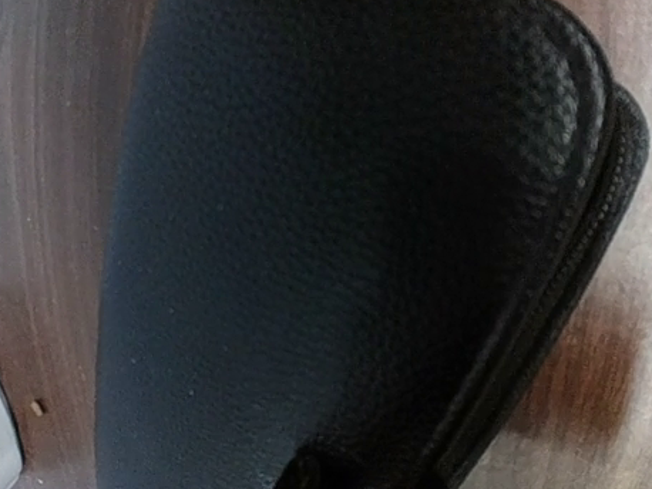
Prompt: camera to point (x=367, y=249) distance pls
I need it in cm. Leave out the unit.
Response: 7.7

Prompt: What's the camera's distance to point (x=24, y=294)? I need it in cm. Leave out the unit.
Response: 19.0

Prompt: how far away is point (x=279, y=438) from the camera in this shot
I need it in cm. Leave out the unit.
Response: 9.3

